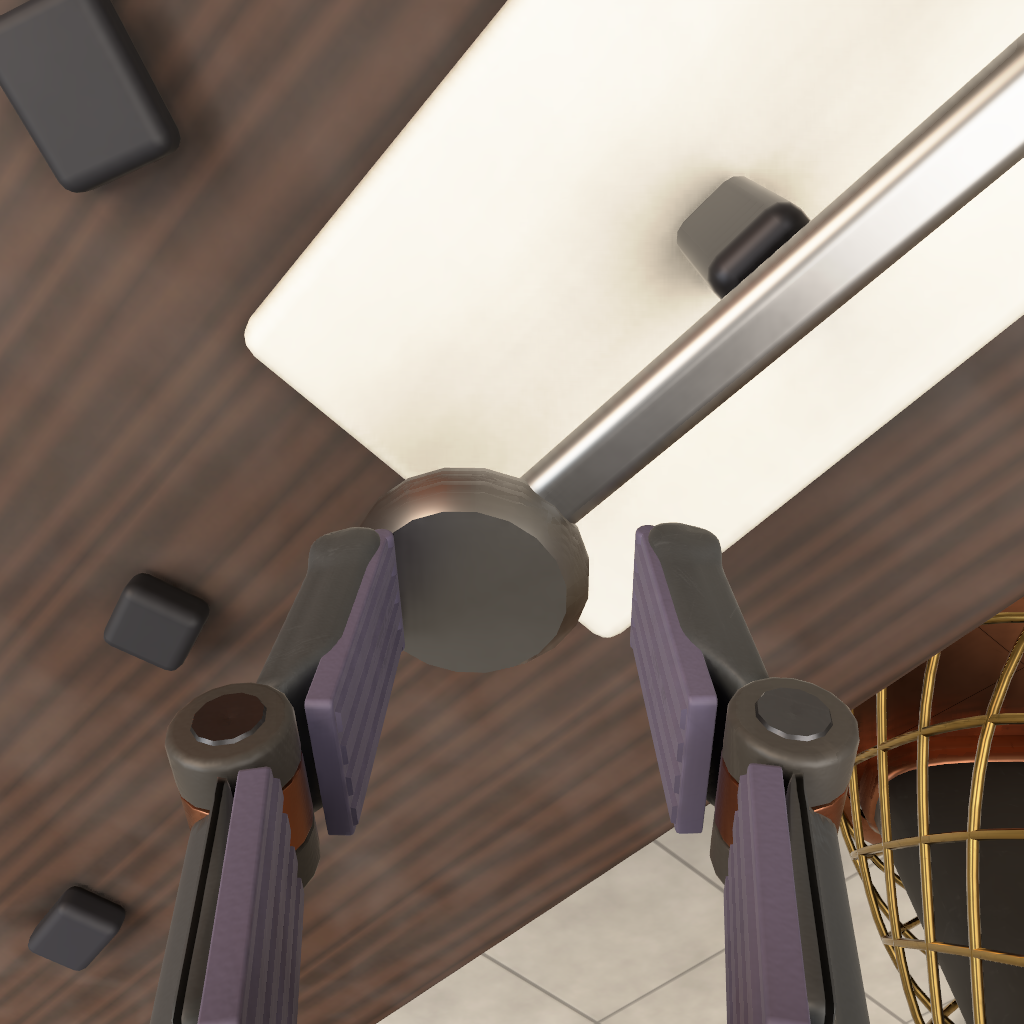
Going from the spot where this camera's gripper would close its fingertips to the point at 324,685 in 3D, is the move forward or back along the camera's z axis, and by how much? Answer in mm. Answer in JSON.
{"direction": "back", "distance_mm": 28}

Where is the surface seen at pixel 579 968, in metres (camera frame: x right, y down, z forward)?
(0.119, 0.806, 1.489)

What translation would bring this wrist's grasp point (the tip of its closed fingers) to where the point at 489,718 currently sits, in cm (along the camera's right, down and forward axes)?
(-0.7, 4.1, 11.2)

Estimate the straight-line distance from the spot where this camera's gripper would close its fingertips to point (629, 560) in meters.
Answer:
0.078

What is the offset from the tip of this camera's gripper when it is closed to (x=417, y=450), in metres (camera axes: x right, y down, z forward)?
(-0.022, -0.034, 0.059)

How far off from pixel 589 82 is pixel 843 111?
4.8cm

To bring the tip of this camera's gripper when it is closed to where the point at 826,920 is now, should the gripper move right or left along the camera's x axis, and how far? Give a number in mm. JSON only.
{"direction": "right", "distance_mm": 30}

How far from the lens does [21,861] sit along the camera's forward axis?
0.280m

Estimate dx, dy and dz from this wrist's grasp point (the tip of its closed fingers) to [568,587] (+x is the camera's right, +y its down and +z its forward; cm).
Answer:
(0.9, -0.6, 1.3)

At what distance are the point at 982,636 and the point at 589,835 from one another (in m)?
0.780

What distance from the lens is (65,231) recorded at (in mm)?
183

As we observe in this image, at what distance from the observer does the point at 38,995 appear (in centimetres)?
31.5

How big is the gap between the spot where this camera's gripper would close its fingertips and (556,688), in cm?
11.2

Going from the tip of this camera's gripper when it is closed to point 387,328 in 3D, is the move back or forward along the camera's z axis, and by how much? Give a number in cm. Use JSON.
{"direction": "forward", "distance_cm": 4.5}

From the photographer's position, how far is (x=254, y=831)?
0.285ft

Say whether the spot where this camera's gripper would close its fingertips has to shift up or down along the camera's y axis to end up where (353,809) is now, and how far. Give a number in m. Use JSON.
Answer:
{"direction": "down", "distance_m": 0.020}

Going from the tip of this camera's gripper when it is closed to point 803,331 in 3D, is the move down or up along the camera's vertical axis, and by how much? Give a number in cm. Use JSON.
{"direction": "up", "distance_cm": 4.7}

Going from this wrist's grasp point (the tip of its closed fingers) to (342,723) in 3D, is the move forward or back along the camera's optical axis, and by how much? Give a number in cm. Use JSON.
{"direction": "back", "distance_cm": 2.9}

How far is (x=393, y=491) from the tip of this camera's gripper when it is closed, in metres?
0.034

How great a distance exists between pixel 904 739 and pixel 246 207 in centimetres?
73.9
